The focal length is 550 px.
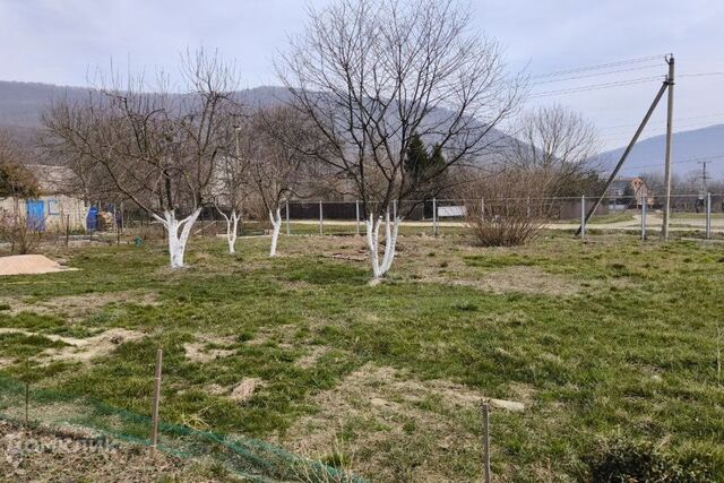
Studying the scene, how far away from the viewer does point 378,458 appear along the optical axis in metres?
3.12

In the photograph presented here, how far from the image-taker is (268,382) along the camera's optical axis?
4461 mm

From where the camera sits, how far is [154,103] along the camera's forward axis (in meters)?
13.0

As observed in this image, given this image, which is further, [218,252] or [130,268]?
[218,252]

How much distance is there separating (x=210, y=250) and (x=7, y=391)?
524 inches

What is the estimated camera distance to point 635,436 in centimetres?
328

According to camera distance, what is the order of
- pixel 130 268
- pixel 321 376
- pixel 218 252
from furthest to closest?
1. pixel 218 252
2. pixel 130 268
3. pixel 321 376

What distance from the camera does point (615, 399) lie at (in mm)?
3846

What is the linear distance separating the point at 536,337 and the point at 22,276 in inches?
426

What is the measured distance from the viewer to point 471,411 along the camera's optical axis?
3768mm

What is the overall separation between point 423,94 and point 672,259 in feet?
22.0

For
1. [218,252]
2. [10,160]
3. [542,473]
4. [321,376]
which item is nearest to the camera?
[542,473]

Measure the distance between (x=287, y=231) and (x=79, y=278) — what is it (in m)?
13.7

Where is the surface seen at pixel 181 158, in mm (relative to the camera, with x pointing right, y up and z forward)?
(-4107, 1880, 12594)

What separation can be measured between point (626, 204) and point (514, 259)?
34141 millimetres

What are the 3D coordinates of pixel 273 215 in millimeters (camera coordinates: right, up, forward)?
(-2746, 805, 17109)

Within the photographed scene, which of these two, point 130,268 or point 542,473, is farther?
point 130,268

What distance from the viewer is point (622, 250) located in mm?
14203

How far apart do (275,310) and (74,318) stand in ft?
8.42

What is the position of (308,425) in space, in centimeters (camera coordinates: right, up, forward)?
(-35, -120, 361)

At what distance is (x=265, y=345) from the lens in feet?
18.2

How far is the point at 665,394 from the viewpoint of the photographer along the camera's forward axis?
3951 mm

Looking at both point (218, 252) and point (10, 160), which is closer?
point (218, 252)
